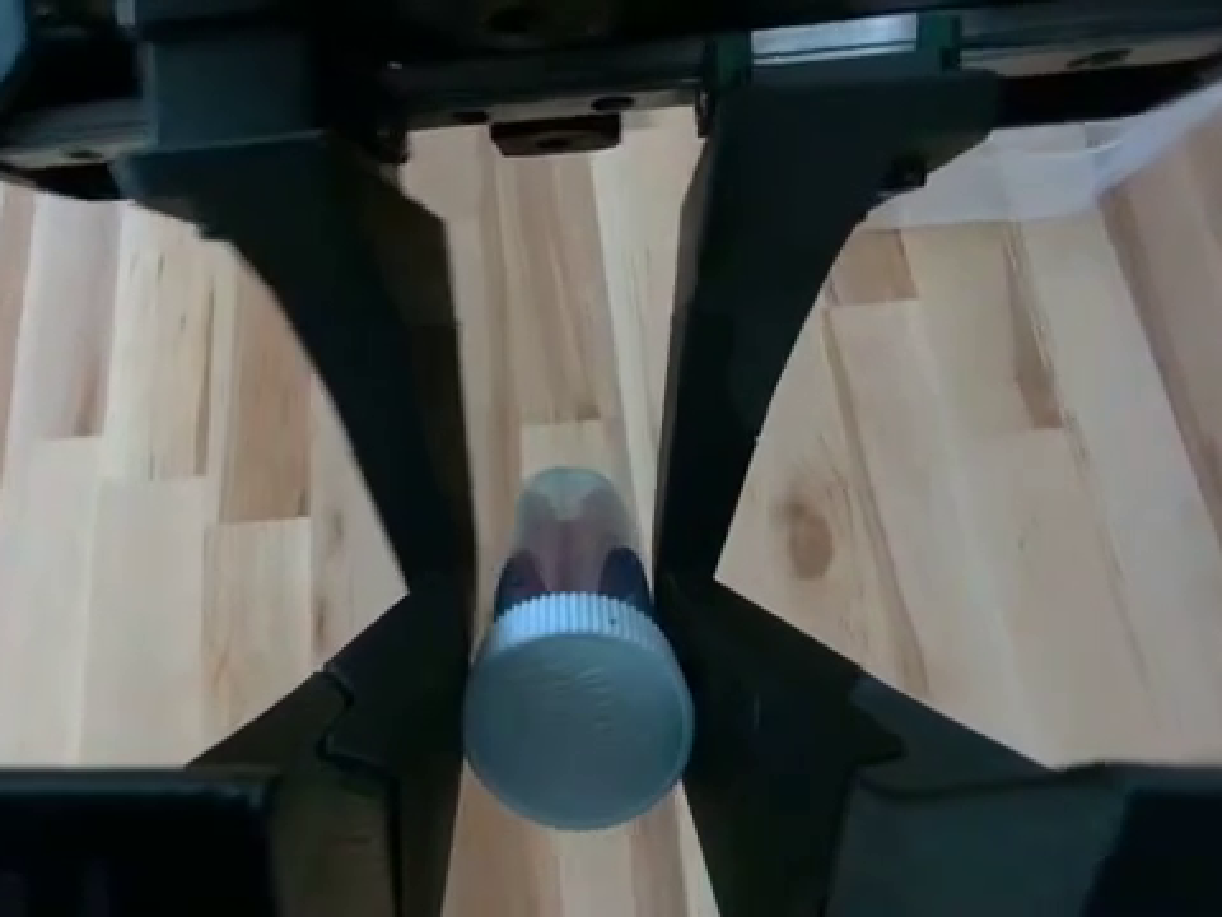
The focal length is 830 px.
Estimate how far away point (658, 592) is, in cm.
10.2
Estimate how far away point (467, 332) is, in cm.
36.3
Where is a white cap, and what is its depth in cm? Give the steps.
Location: (576, 689)
Edge pixels: (579, 594), (579, 829)
Span in pixels = 829 - 594 = 235 px
True span ≈ 2.6 cm
Distance = focal length × true span / span in pixels = 830 × 2.6 / 235 = 9.2 cm
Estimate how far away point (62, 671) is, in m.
0.33
